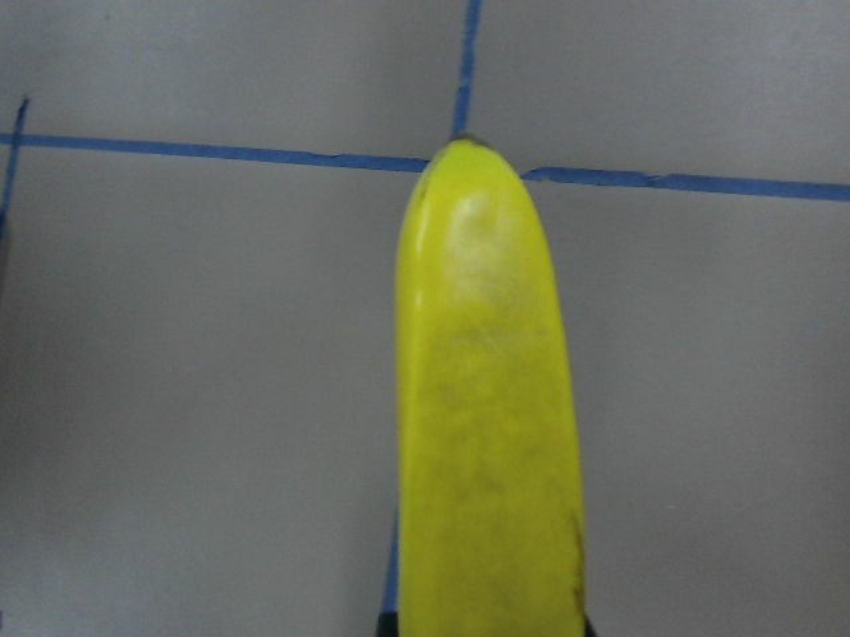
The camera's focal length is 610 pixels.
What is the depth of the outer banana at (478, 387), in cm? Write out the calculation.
Physical size ≈ 3.7 cm
Edges: (399, 388), (569, 387)
Apparent size = √((569 − 399)² + (388 − 387)²) = 170 px
Distance = focal length × physical size / apparent size = 610 × 3.7 / 170 = 13.3 cm
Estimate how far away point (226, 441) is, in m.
0.457
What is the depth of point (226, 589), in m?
0.446
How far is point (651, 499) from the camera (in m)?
0.371
